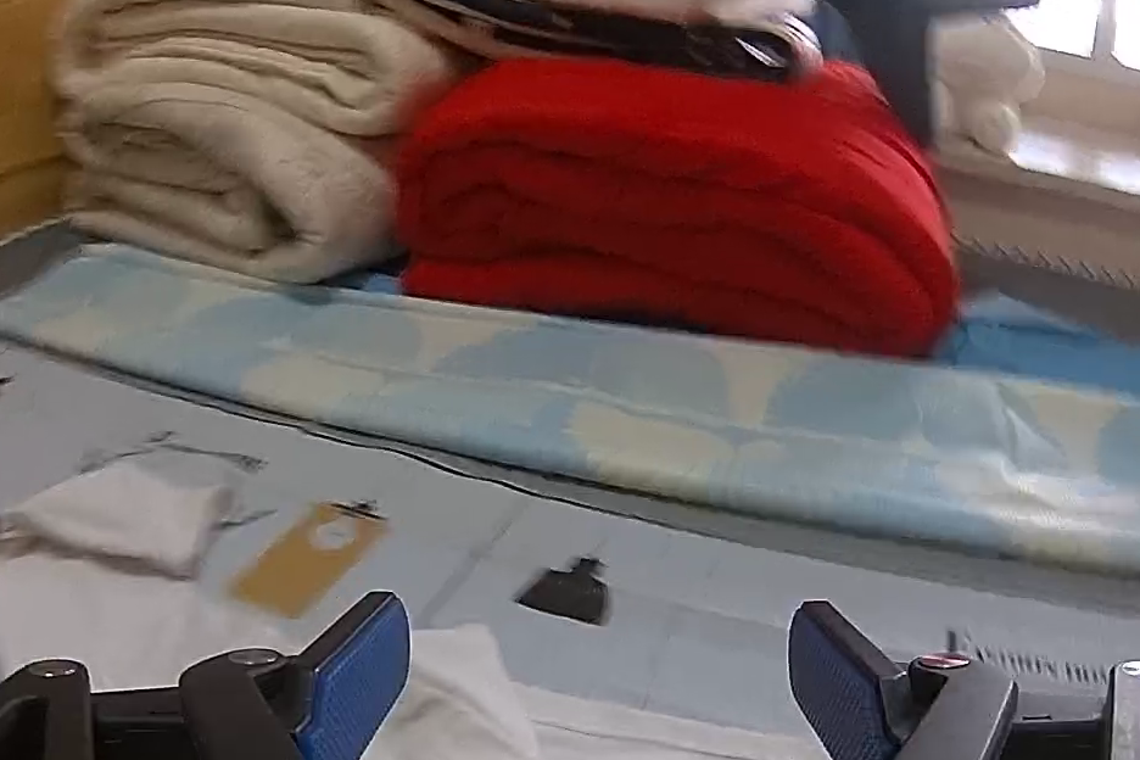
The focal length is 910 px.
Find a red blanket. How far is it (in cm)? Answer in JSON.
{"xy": [781, 212], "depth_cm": 80.1}
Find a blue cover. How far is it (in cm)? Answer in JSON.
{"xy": [1038, 470], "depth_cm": 69.4}
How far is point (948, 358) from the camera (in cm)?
85.9
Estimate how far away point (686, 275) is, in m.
0.88
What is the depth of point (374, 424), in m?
0.73
